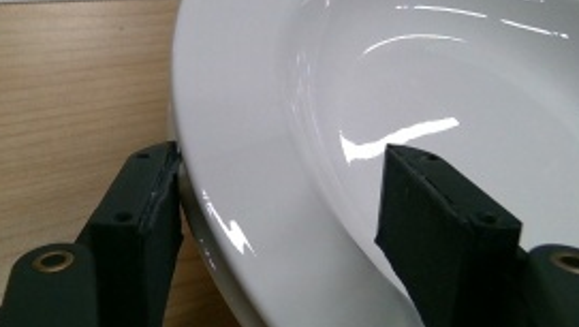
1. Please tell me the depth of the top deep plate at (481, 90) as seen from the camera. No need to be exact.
18cm
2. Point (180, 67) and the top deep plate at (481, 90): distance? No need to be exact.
12cm
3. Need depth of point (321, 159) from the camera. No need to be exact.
13cm
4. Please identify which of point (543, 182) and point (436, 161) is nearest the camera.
point (436, 161)
